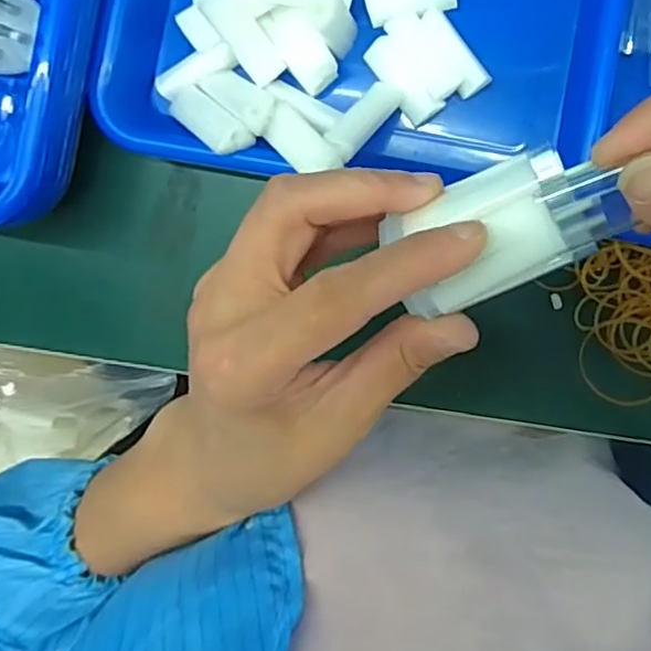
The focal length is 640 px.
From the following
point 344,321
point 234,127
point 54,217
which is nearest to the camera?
point 344,321

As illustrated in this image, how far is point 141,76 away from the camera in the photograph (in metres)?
0.33

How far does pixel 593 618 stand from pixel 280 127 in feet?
0.78

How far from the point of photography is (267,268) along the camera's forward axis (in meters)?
0.20

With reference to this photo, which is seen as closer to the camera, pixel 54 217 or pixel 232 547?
pixel 232 547

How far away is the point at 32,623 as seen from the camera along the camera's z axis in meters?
0.31

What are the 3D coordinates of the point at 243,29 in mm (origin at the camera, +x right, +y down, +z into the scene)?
(-38, -144, 303)

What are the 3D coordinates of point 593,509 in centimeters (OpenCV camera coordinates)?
(11.3, 7.4, 27.0)

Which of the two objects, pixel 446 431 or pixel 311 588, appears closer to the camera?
pixel 311 588

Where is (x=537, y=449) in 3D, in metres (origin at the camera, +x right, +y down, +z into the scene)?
(0.107, 0.059, 0.319)

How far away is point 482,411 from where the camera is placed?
1.184 ft

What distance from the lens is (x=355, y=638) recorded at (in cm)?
22.9

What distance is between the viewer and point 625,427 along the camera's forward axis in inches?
13.23

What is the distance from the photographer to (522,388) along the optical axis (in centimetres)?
35.2

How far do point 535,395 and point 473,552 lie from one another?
0.411 ft

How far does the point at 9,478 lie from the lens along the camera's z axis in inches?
13.85

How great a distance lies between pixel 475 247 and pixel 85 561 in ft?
0.68

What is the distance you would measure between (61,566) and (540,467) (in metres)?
0.20

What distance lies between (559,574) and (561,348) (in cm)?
13.3

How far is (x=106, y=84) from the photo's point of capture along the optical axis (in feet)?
1.07

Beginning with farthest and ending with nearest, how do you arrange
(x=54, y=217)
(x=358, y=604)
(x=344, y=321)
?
(x=54, y=217) → (x=358, y=604) → (x=344, y=321)

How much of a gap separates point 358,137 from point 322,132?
17mm

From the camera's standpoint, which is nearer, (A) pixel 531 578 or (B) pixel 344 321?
(B) pixel 344 321
